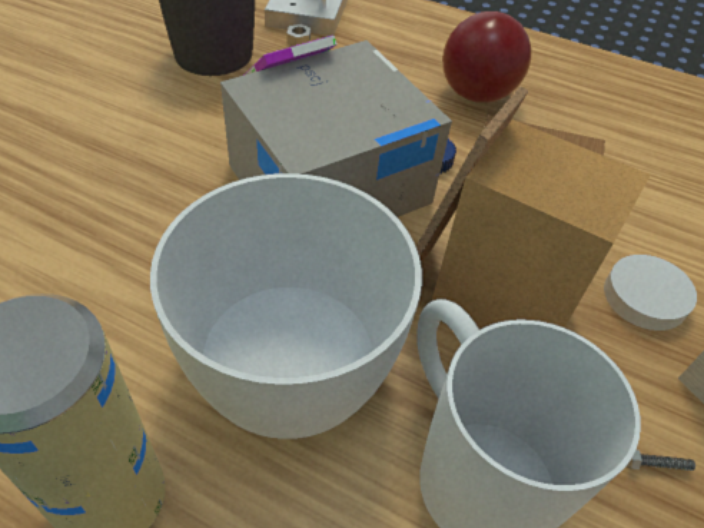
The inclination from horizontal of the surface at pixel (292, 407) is 86°.
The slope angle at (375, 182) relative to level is 90°.
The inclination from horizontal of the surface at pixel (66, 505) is 90°.
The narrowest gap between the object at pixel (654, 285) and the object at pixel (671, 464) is 82 millimetres.
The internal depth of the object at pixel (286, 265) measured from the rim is 79 millimetres.
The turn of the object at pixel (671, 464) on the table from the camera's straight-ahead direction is 89°.
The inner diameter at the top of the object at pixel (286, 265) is 121 millimetres.
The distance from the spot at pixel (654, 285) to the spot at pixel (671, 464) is 113 millimetres.
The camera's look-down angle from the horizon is 50°.
